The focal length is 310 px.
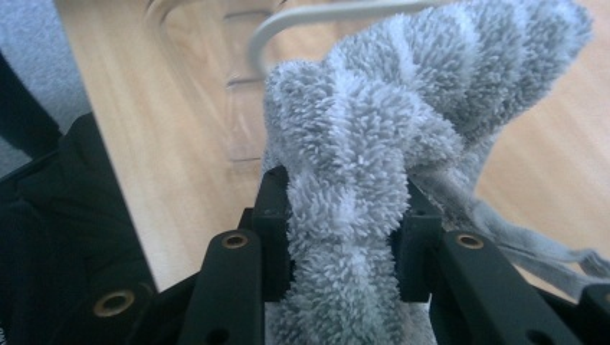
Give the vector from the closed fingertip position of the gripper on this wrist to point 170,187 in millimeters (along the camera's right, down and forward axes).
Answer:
(-105, 5, 111)

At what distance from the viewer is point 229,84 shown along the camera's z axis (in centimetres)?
25.8

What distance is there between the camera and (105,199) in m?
0.307

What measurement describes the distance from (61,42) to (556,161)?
4.713 ft

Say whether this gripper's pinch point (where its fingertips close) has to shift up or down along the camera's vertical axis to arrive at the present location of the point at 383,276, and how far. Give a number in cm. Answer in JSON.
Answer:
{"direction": "down", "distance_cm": 1.9}

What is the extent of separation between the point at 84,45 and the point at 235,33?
136mm

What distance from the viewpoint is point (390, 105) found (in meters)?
0.080

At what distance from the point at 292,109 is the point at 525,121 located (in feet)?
0.769

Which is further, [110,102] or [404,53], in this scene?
[110,102]

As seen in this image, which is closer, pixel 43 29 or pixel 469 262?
pixel 469 262

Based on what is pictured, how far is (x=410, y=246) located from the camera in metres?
0.075

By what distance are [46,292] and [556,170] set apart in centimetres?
39.4

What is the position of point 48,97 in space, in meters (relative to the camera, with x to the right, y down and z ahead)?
(-0.835, -0.245, 1.011)

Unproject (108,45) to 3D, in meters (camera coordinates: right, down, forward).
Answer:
(-0.175, -0.113, 0.277)

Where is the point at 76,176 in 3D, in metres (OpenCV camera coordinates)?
(-0.231, 0.004, 0.316)

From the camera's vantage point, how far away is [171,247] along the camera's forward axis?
20.7 cm

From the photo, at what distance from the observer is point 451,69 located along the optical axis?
0.085 metres

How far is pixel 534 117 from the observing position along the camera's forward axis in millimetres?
240

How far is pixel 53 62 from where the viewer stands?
1064 mm

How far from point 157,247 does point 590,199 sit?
0.976 ft

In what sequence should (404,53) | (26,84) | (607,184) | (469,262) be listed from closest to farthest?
(469,262) → (404,53) → (607,184) → (26,84)

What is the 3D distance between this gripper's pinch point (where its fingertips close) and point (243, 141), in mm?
139

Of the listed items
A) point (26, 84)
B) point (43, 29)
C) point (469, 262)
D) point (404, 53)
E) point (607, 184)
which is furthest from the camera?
point (43, 29)

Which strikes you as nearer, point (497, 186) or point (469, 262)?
point (469, 262)

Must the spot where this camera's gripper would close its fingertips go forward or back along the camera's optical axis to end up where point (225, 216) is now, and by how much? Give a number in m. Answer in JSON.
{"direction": "forward", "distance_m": 0.103}

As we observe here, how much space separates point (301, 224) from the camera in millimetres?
77
